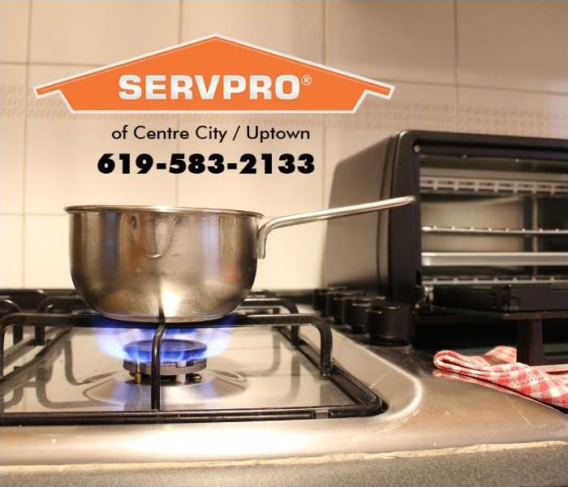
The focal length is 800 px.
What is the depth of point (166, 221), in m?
0.628
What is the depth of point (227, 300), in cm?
65.5
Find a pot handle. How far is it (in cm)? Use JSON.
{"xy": [325, 216], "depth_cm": 69.2}
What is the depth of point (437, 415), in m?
0.576
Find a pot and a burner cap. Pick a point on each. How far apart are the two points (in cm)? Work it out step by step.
Pot: at (174, 257), depth ≈ 62.8 cm
Burner cap: at (165, 351), depth ≈ 67.2 cm
Difference in the image plane ≈ 8.1 cm
Depth difference = 67.2 − 62.8 = 4.4 cm
Straight-line distance = √(difference in the image plane² + depth difference²) = √(8.1² + 4.4²) = 9.2 cm
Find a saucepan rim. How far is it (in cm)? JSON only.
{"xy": [161, 209], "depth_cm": 62.6}
